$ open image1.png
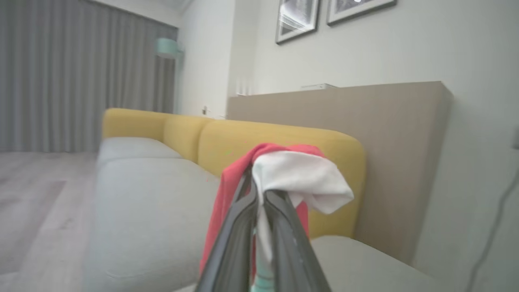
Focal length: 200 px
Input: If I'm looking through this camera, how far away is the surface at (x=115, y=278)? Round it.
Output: about 39 cm
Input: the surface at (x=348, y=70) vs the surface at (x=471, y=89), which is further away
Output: the surface at (x=348, y=70)
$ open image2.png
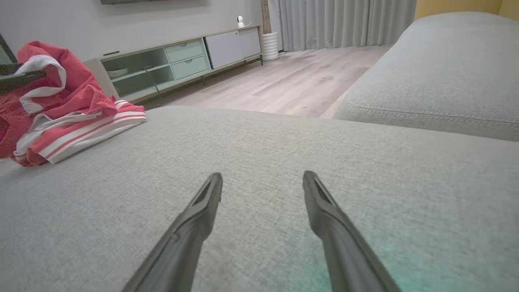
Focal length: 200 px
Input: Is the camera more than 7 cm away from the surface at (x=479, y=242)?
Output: yes
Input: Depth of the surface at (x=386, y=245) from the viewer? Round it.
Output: about 10 cm
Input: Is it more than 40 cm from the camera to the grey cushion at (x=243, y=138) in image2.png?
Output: no
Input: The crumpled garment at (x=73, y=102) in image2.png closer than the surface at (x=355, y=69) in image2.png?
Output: yes
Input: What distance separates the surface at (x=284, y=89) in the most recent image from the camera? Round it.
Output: about 168 cm
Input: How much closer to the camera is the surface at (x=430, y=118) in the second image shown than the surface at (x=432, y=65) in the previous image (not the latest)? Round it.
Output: 55 cm
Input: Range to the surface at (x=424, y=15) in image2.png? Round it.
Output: about 179 cm
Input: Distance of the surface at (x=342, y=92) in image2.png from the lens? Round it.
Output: about 140 cm
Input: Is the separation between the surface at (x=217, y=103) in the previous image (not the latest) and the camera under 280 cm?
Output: yes
